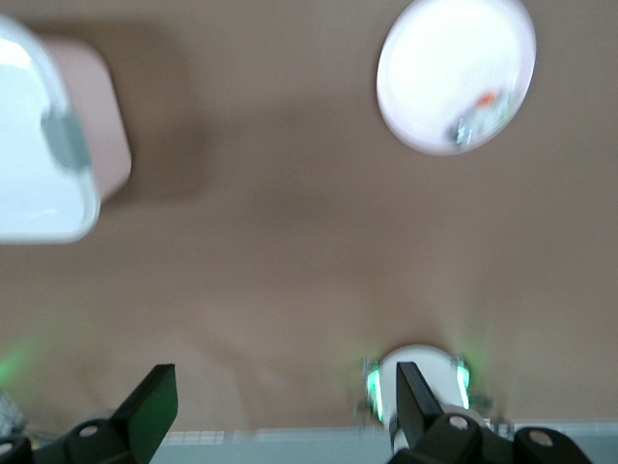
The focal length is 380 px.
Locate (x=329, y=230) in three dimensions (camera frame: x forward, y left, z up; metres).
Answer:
(0.587, -0.029, 0.005)

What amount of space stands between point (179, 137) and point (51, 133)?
175mm

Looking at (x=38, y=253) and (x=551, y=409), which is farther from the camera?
(x=551, y=409)

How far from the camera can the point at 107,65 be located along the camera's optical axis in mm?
504

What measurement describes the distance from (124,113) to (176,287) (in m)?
0.304

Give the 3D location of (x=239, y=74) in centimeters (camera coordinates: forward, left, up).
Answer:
(49.3, 9.4, 21.0)

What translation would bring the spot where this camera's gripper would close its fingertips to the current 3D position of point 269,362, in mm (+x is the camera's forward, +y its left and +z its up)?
(572, 71, -193)

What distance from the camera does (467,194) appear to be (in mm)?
538

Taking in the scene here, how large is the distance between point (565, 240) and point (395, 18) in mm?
402

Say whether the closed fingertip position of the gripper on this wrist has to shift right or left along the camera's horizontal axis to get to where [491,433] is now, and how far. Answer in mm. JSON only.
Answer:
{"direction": "right", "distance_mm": 63}

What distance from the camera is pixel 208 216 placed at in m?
0.596

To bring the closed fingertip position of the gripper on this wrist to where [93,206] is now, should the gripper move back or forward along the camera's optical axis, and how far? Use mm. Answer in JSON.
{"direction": "forward", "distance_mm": 272}

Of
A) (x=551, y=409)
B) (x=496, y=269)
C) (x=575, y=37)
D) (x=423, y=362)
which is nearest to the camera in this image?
(x=575, y=37)

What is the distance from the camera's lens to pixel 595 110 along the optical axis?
0.470m

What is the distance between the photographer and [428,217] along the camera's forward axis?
1.840 ft

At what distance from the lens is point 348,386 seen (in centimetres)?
74.6

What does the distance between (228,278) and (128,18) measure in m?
0.405

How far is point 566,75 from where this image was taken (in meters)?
0.456

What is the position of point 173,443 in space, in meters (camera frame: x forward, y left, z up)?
(0.898, 0.335, -0.508)

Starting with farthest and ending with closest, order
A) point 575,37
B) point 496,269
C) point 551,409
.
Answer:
point 551,409 > point 496,269 > point 575,37

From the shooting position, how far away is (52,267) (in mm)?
678

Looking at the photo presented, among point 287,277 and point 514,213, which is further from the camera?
point 287,277

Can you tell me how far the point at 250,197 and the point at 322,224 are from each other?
0.118 metres

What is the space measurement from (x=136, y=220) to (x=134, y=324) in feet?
0.768

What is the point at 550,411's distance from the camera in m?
0.724

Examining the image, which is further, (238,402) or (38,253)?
(238,402)

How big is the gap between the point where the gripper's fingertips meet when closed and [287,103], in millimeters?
414
